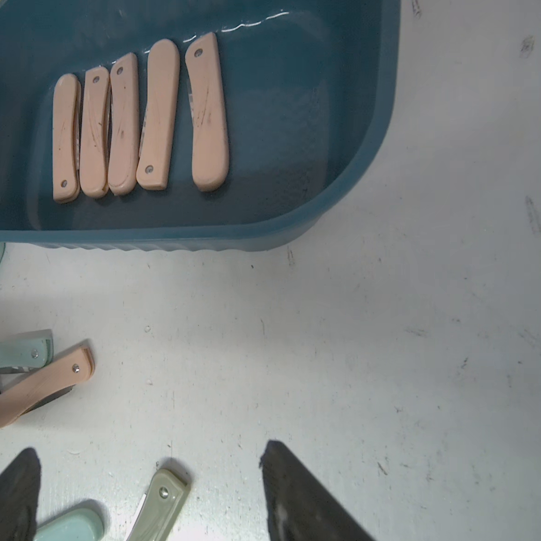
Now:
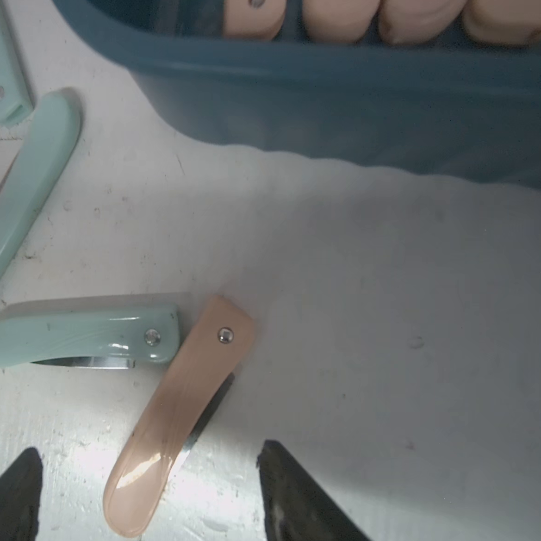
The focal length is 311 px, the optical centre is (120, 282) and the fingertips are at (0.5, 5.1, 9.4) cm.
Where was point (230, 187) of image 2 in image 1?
[70, 268]
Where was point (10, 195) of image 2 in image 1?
out of view
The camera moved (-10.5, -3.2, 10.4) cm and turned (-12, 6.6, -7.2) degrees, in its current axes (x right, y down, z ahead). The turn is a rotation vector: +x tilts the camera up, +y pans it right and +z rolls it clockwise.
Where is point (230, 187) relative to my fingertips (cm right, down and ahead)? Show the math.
Match in image 1: (70, 268)
Lens distortion: small
Without the rotation = (70, 268) rotated by (12, -6.6, 7.2) degrees = (36, 191)
Parallax in x = 36 - 230 = -194 px
Pixels from centre = 36 - 120 = -84 px
Depth = (focal length · move right - pixels from centre · move ahead) / parallax = (311 · (-10.5) - (-84) · 10.4) / (-194) = (-3265.5 - (-873.6)) / (-194) = -2391.9 / (-194) = 12.3 cm
Right of the camera ≈ 4.4 cm
Down from the camera ≈ -3.5 cm
Offset = (right, down, depth) - fingertips = (4.4, -3.5, 12.3) - (0.5, 5.1, 9.4) = (3.9, -8.6, 2.9) cm
Between the fingers? no
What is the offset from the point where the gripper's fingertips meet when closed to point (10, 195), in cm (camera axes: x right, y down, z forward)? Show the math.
Match in image 1: out of view, so can't triangulate
Estimated depth ≈ 14.5 cm
Right of the camera ≈ -5.1 cm
Down from the camera ≈ -3.8 cm
Offset = (right, down, depth) - fingertips = (-5.1, -3.8, 14.5) - (0.5, 5.1, 9.4) = (-5.6, -8.9, 5.1) cm
Between the fingers? no
